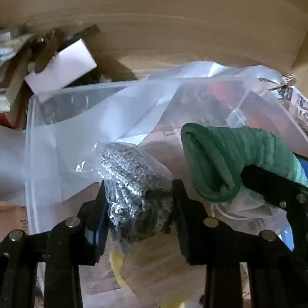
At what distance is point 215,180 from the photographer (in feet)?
0.408

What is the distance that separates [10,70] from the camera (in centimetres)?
12.5

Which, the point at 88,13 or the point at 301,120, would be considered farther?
the point at 301,120

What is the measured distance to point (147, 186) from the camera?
0.313ft

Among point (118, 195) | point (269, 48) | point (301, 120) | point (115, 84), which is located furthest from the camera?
point (301, 120)

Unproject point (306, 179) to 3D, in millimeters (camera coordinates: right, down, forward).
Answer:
(105, 20, 104)

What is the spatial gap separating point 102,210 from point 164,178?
0.125 feet

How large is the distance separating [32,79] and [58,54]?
0.037 meters

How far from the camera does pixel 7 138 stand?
0.138 meters

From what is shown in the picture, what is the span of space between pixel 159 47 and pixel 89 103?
14.3 cm

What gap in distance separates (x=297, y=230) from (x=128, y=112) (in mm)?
189

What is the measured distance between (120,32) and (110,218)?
22.3 centimetres

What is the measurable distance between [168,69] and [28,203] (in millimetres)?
252

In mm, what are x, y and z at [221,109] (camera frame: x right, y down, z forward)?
(97, -61, 259)

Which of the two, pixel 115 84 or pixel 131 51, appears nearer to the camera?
pixel 115 84

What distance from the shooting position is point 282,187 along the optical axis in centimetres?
9.8

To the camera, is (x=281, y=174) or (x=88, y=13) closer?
(x=281, y=174)

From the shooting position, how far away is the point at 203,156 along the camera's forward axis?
12.9 cm

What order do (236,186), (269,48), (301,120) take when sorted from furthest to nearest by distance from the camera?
(301,120) > (269,48) > (236,186)

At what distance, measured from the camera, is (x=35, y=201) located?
0.089m

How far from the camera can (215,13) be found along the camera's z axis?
0.711 ft

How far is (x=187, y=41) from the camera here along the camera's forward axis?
0.816 ft

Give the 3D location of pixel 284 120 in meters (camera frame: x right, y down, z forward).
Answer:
(0.151, -0.035, 0.186)
